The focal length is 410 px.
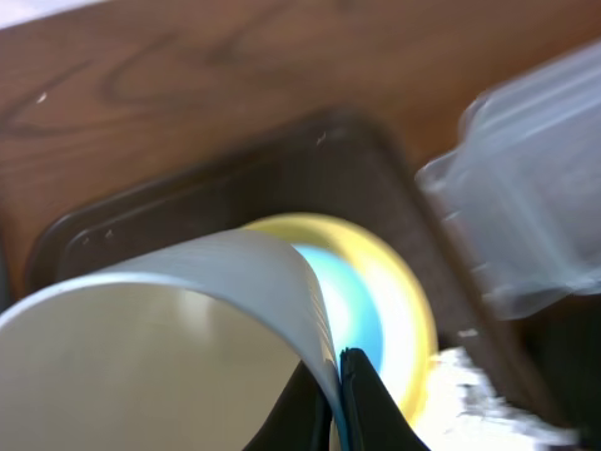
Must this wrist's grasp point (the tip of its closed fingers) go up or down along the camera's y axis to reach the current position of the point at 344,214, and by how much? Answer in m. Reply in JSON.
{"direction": "up", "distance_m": 0.042}

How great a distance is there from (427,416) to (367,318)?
2.79 inches

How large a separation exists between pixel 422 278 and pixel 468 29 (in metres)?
0.253

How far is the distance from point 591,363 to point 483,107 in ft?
0.664

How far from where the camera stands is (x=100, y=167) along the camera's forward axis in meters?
0.342

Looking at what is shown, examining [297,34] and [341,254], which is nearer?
[341,254]

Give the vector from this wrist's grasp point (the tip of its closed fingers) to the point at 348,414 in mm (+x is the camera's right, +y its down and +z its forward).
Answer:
(2, -3, -29)

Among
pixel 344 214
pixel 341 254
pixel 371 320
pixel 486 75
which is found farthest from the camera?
pixel 486 75

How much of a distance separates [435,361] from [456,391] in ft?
0.073

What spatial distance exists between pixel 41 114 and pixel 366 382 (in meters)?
0.388

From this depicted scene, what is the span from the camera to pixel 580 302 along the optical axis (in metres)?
0.290

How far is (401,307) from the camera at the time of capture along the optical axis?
28.5 centimetres

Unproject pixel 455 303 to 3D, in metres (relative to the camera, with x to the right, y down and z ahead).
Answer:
(0.116, 0.059, 0.296)

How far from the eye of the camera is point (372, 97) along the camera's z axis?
0.358 metres

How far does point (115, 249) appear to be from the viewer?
314mm

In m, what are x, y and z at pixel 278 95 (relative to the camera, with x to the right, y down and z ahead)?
(-0.019, -0.114, 0.361)

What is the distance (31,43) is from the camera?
0.383 m

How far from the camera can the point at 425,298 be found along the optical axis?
11.74 inches

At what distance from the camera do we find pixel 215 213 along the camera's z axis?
0.322 metres

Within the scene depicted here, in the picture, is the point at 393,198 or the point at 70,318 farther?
the point at 393,198

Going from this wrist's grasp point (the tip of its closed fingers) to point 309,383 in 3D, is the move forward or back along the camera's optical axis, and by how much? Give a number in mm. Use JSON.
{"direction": "back", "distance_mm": 21}

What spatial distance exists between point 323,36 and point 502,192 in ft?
0.786

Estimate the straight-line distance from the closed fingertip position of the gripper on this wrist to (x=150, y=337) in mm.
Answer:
55

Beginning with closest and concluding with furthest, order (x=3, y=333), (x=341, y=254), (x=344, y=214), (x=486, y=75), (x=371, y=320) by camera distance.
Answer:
1. (x=3, y=333)
2. (x=371, y=320)
3. (x=341, y=254)
4. (x=344, y=214)
5. (x=486, y=75)

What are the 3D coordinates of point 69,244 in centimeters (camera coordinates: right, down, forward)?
(-17.3, 1.5, 31.7)

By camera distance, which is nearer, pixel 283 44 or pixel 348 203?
pixel 348 203

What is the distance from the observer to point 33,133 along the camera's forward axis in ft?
1.161
